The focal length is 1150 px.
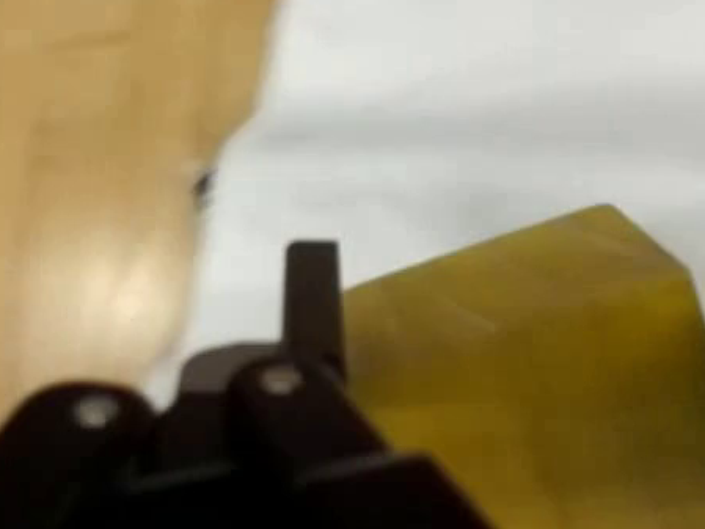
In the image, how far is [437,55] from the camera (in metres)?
0.27

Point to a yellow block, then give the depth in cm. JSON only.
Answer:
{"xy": [569, 430], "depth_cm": 15.3}

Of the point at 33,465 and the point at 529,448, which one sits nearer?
the point at 33,465

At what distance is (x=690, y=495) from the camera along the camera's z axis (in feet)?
0.51

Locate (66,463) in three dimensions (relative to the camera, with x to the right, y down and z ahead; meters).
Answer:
(-0.027, 0.019, 0.109)

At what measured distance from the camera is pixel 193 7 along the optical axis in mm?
300

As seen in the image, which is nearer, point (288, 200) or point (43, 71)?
point (288, 200)

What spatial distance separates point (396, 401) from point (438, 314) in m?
0.02

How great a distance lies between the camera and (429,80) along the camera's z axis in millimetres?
274

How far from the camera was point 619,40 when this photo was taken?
0.26 m

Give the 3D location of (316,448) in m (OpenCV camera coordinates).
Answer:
(-0.004, 0.018, 0.112)

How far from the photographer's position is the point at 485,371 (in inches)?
6.01

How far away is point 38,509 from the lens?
10.3cm

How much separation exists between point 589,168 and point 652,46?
0.03 m

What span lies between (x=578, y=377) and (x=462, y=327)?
0.054ft

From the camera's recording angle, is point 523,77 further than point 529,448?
Yes

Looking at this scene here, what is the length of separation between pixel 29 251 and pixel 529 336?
0.20 m

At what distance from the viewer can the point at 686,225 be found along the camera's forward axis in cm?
25.0
